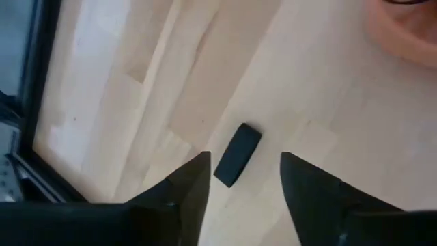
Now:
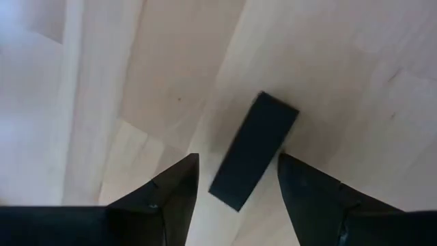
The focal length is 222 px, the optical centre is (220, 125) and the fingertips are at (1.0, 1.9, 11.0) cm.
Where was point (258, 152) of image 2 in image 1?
[241, 153]
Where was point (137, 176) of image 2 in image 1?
[171, 163]
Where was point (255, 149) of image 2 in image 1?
[239, 151]
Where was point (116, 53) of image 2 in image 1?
[171, 93]
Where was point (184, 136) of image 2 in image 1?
[203, 141]
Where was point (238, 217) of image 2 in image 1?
[229, 192]
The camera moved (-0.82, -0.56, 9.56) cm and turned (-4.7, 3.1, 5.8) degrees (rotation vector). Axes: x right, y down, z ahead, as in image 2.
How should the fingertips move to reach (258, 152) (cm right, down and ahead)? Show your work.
In image 1: (241, 153)
Lens distortion: small
Without the rotation = (241, 153) rotated by (4.7, -3.1, -5.8) degrees = (231, 133)
Parallax in x = 231 - 258 = -27 px
Pixels from centre = 231 - 220 = 11 px
Depth = (focal length * move right - pixels from centre * move ahead) / parallax = (222 * (-0.82) - 11 * 9.56) / (-27) = (-182.04 - 105.16) / (-27) = -287.2 / (-27) = 10.6 cm
Right of the camera = (x - centre x) * depth / focal length = (258 - 220) * 10.6 / 222 = 1.8 cm
Down from the camera = (y - centre y) * depth / focal length = (152 - 125) * 10.6 / 222 = 1.3 cm
Offset = (right, down, depth) - fingertips = (1.8, 1.3, 10.6) - (1.0, 1.9, 11.0) = (0.8, -0.6, -0.4) cm
Would the fingertips close on that exact spot? yes
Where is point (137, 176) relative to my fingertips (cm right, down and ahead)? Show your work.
In image 1: (171, 163)
Lens distortion: small
Without the rotation = (171, 163) rotated by (4.7, -3.1, -5.8) degrees = (162, 150)
Parallax in y = 150 - 176 = -26 px
Pixels from centre = 150 - 125 = 25 px
Depth = (focal length * move down - pixels from centre * move ahead) / parallax = (222 * (-0.56) - 25 * 9.56) / (-26) = (-124.32 - 239) / (-26) = -363.32 / (-26) = 14.0 cm
Right of the camera = (x - centre x) * depth / focal length = (137 - 220) * 14.0 / 222 = -5.2 cm
Down from the camera = (y - centre y) * depth / focal length = (176 - 125) * 14.0 / 222 = 3.2 cm
Offset = (right, down, depth) - fingertips = (-5.2, 3.2, 14.0) - (1.0, 1.9, 11.0) = (-6.2, 1.3, 3.0) cm
Would the fingertips close on that exact spot? no
